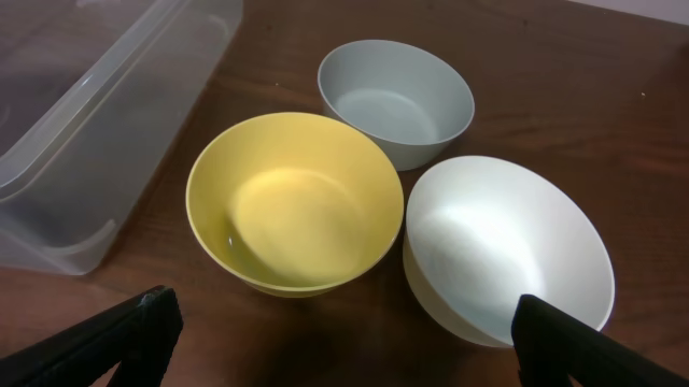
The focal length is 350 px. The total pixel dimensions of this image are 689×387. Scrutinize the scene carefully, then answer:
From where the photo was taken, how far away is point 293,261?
216mm

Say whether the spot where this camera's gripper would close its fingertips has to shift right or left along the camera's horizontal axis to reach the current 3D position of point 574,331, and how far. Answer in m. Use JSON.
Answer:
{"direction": "right", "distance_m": 0.047}

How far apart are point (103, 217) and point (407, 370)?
19.2 cm

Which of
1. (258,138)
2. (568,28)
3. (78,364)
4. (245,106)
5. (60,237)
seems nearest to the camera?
(78,364)

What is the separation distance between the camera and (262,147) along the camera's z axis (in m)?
0.228

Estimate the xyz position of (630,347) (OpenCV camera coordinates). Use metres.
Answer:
(0.179, 0.096, 0.214)

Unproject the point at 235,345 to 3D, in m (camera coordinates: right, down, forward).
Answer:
(-0.057, 0.082, 0.185)

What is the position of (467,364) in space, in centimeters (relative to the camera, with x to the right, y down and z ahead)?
(7.1, 9.7, 19.5)

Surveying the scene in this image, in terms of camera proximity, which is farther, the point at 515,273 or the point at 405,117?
the point at 405,117

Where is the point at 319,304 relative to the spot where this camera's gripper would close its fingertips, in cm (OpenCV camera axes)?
(-1.3, 3.1, 11.0)

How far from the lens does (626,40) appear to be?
18.68 inches

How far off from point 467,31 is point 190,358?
1.447 feet

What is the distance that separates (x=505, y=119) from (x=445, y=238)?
0.520ft

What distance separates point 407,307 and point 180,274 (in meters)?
0.136

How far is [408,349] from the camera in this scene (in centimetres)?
19.6

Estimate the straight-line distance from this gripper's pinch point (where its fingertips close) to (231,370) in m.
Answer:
0.115

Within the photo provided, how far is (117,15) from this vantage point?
34.3cm

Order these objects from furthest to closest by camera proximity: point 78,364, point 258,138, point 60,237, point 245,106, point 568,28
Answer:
point 568,28 > point 245,106 > point 258,138 > point 60,237 > point 78,364

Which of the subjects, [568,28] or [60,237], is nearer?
[60,237]

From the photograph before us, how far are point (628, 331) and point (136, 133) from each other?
13.15 inches

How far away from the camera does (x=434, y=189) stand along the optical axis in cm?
23.7

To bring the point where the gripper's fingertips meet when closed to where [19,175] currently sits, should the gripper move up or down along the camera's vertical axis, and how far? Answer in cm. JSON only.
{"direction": "up", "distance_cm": 4.1}

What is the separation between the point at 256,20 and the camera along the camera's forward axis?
372mm

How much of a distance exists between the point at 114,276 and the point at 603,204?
0.356 m

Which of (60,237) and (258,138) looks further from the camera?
(258,138)

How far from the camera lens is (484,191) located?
0.793 feet

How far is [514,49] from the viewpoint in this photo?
414mm
